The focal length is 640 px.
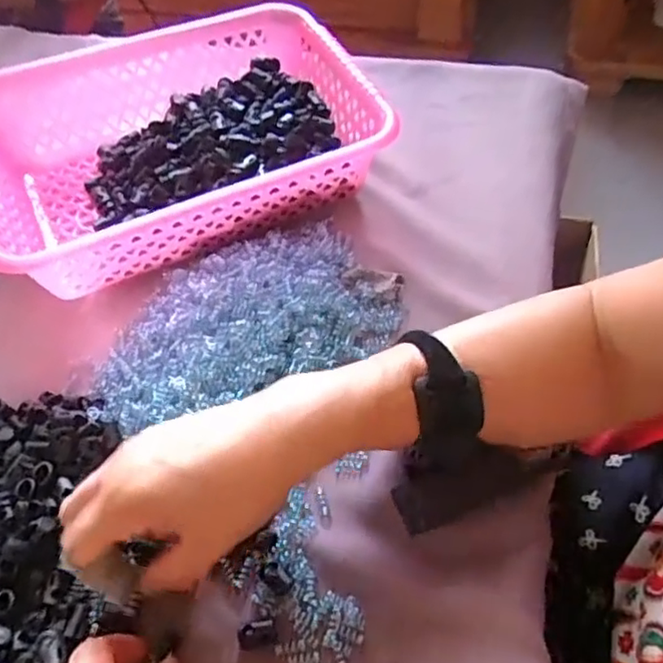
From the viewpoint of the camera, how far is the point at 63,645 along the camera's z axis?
1.114ft

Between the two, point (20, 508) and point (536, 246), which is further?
point (536, 246)

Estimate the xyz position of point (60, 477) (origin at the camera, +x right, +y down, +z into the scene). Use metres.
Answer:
(-0.162, 0.088, 0.389)

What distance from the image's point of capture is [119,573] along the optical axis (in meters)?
0.33

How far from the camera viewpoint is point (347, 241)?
0.51 metres

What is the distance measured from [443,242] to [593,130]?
1067mm

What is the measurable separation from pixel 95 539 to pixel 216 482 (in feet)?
0.20

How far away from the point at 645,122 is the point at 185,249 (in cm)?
125.4

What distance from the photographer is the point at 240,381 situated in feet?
1.36

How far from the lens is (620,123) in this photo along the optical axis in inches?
54.71

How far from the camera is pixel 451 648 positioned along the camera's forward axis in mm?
335

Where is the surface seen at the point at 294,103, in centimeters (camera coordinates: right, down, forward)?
(-3.1, -19.7, 55.4)

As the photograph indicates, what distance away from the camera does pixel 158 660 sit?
0.34 meters

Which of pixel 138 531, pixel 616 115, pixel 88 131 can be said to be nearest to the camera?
pixel 138 531

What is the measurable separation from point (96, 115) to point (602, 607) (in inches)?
22.09

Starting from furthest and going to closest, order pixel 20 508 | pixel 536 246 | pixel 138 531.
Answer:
pixel 536 246
pixel 20 508
pixel 138 531

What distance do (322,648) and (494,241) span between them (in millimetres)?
331

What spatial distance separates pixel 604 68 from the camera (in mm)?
1360

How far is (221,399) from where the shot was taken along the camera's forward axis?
0.41 metres

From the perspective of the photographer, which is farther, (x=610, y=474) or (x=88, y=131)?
(x=88, y=131)

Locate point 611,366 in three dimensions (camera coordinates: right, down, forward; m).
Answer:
(0.155, 0.019, 0.348)

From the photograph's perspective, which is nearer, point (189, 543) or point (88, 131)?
point (189, 543)

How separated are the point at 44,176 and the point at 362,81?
289 mm
